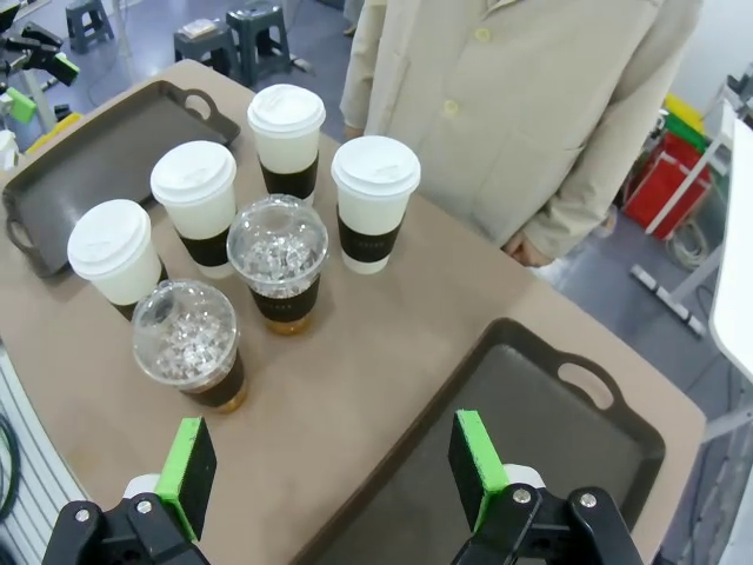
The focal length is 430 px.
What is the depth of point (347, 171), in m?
0.40
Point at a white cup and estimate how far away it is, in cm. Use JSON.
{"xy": [374, 170], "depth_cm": 40.2}
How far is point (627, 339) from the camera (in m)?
1.67
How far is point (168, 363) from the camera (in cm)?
29.5
